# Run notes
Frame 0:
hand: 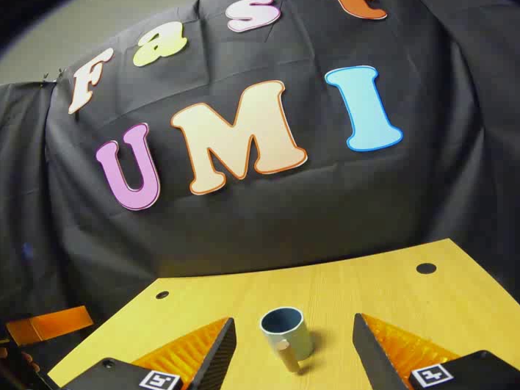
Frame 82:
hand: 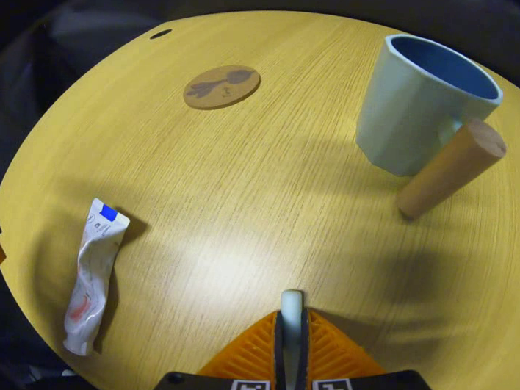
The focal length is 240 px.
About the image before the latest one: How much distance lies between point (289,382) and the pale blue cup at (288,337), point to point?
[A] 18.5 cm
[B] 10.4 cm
B
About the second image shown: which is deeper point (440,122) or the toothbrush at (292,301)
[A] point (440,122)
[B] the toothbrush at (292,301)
B
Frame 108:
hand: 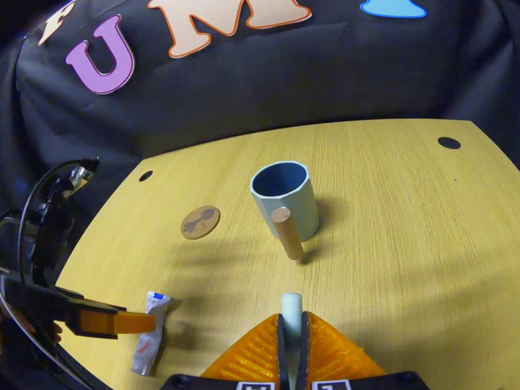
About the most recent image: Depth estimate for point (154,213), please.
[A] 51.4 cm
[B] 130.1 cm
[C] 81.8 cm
A
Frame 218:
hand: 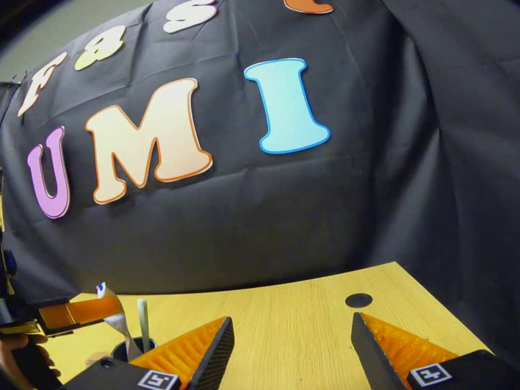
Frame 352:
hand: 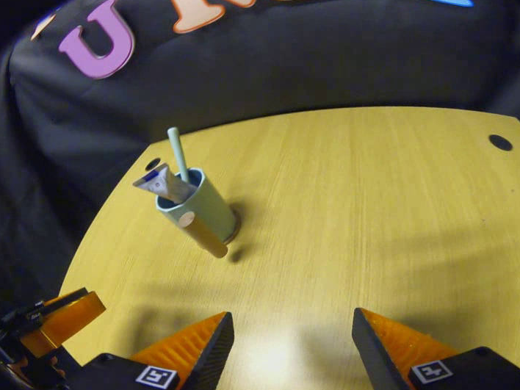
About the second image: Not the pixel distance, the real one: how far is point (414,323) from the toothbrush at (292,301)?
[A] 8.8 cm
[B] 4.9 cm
A
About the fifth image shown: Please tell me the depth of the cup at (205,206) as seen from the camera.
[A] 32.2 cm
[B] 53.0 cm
A
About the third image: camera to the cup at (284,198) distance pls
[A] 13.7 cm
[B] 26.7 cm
B
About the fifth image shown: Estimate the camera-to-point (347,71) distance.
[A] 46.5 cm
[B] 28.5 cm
A
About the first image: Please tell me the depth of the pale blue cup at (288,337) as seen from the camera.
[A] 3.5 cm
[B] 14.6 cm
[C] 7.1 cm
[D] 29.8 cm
D
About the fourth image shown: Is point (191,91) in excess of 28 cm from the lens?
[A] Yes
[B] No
A
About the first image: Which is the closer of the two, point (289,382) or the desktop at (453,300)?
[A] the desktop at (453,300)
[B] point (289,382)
B
